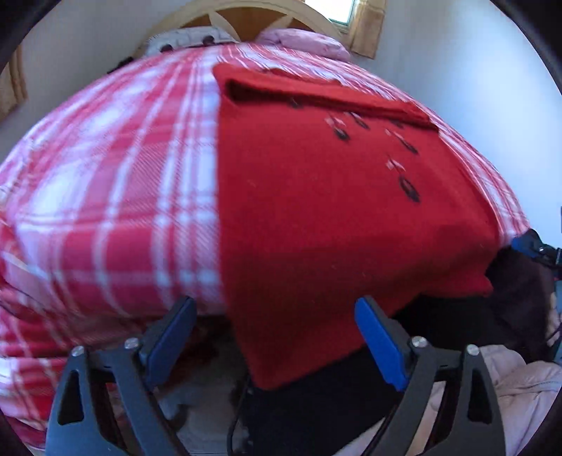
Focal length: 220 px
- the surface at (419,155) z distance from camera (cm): 20.1
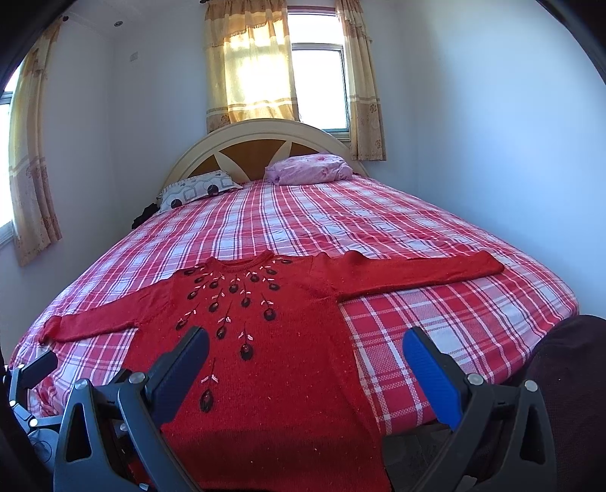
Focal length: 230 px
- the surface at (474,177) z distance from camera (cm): 131.1
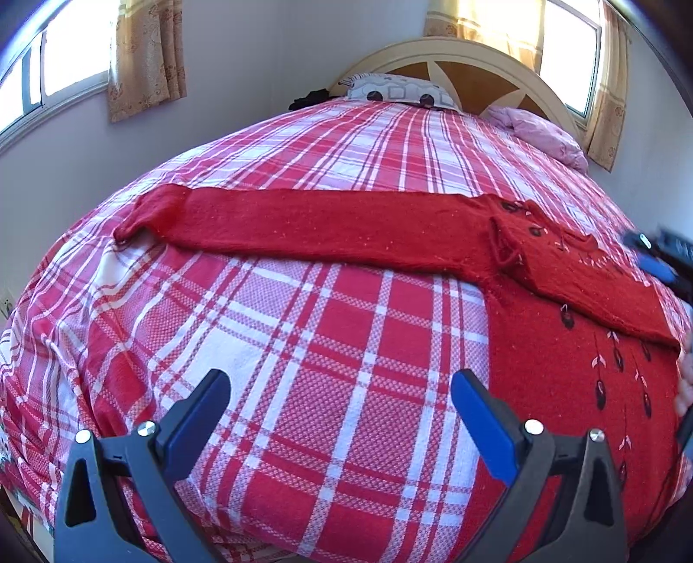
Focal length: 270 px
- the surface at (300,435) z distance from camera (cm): 12.2
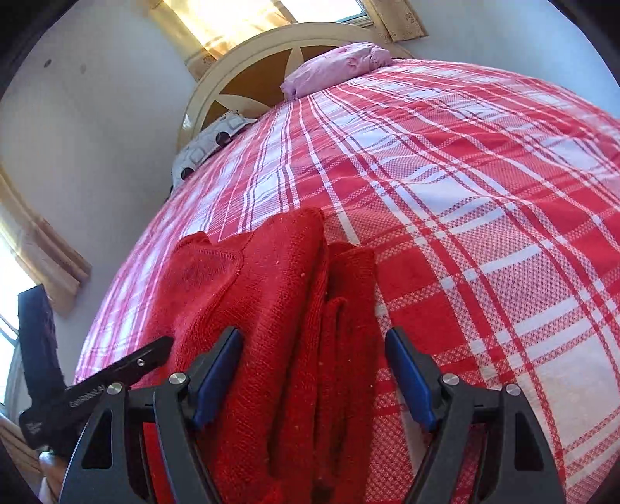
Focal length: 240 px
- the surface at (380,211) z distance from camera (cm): 17.5
